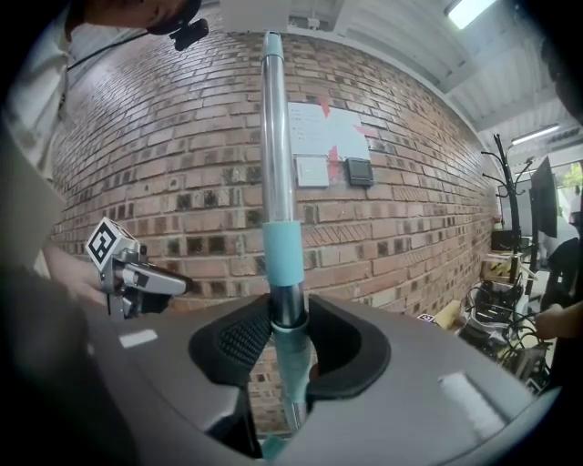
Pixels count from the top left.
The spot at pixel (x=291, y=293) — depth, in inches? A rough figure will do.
The depth of the spot at pixel (x=291, y=293) is 4 inches.
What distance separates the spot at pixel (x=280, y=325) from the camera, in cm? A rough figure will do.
Seen from the camera, the spot at pixel (x=280, y=325) lies at a depth of 10 centimetres.
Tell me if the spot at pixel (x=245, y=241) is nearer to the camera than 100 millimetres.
no
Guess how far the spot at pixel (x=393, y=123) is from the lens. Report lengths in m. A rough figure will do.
The distance between the lens and the spot at pixel (x=393, y=123) is 0.31 metres.
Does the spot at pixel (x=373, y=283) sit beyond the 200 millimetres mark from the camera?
yes
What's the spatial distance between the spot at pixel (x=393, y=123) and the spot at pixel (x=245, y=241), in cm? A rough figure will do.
From the spot at pixel (x=393, y=123) to the spot at pixel (x=245, y=241) it is 57 centimetres.
